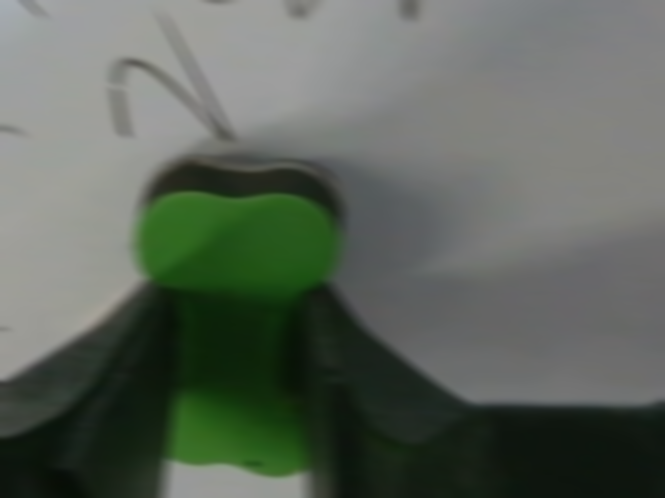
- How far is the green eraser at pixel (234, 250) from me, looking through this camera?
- 11.9 cm
